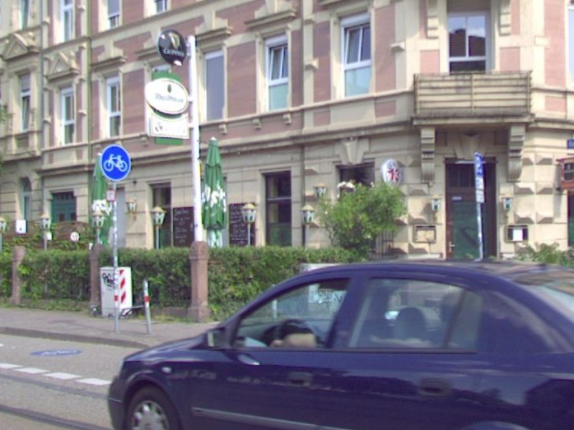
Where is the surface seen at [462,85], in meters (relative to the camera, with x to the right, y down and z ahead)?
(3.94, -2.81, 18.40)

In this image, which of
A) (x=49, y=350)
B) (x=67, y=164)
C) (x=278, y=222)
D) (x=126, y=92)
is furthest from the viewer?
(x=67, y=164)

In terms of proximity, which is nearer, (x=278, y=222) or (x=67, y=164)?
(x=278, y=222)

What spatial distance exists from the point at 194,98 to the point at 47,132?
626 inches

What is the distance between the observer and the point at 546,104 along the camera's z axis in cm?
1943

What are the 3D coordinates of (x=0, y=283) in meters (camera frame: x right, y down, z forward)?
(-8.96, 2.09, 25.96)

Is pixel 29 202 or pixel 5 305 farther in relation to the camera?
pixel 29 202

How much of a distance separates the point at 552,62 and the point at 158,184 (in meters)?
12.9

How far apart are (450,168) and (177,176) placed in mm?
9249

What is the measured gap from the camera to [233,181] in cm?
2401

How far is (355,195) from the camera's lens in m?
19.3

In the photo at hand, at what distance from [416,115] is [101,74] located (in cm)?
1412

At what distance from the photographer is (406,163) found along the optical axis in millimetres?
19655

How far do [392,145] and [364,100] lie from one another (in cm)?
143

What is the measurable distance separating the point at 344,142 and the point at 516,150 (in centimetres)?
430

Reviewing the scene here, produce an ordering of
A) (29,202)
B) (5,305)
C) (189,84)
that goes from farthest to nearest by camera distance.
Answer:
1. (29,202)
2. (5,305)
3. (189,84)

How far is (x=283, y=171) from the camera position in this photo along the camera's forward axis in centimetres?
2300

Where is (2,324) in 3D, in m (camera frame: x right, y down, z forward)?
(-5.46, 2.05, 15.86)

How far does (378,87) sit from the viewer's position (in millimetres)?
20297

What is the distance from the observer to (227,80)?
2426cm

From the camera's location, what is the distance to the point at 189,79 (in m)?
16.6

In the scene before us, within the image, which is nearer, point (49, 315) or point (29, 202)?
point (49, 315)

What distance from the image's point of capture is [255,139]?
76.7ft
